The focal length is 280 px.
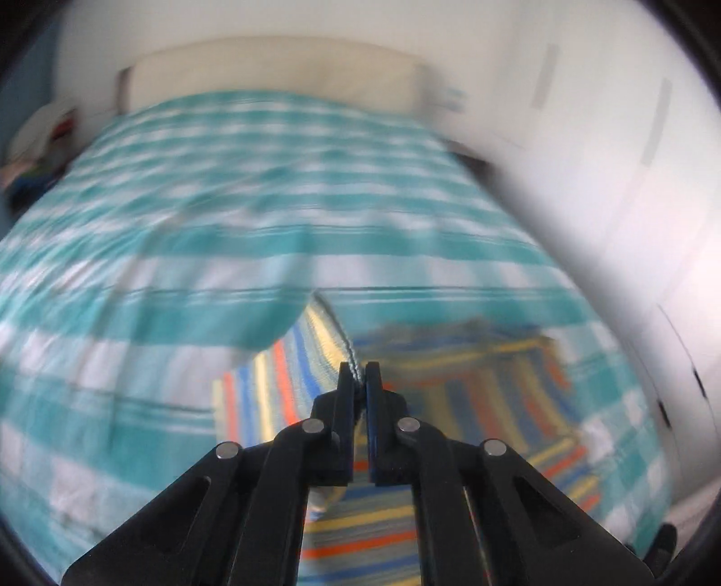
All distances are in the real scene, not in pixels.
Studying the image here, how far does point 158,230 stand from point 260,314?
1.037ft

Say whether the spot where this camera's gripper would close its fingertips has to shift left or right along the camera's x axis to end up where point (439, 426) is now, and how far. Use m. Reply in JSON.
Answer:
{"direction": "right", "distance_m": 0.087}

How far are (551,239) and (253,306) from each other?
1449mm

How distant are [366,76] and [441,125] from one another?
63.5 centimetres

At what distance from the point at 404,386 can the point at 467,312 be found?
0.161 meters

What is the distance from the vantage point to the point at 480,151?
1616 mm

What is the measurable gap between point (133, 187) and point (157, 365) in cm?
64.2

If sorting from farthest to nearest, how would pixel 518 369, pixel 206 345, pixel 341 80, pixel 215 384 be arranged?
pixel 341 80 > pixel 518 369 > pixel 206 345 > pixel 215 384

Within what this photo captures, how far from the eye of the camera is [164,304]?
313 mm

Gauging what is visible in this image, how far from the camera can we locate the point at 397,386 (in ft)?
0.961

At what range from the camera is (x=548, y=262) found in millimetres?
550

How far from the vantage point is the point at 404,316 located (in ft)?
1.177

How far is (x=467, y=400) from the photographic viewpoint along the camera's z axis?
289mm

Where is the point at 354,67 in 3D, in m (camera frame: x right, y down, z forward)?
(-0.016, -1.130, 1.020)

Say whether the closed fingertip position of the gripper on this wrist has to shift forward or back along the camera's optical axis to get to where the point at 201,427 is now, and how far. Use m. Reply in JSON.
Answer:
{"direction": "forward", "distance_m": 0.092}

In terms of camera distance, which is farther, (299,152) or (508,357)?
(299,152)

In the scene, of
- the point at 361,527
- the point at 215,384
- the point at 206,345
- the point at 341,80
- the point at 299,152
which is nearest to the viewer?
the point at 361,527

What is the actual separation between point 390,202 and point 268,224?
289 millimetres

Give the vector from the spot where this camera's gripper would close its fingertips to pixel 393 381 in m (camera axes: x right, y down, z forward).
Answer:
(0.039, 0.056, 0.165)

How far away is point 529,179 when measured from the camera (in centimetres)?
125.5

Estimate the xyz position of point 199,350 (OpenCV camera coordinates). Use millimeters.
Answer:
(-182, 59, 280)

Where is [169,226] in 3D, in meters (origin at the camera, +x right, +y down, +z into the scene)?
(-0.363, -0.139, 0.436)

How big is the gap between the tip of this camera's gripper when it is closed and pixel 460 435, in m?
0.204

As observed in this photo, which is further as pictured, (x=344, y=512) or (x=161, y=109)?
(x=161, y=109)

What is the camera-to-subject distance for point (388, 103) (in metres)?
1.163

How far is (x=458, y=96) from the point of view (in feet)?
4.351

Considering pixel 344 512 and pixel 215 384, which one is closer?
pixel 344 512
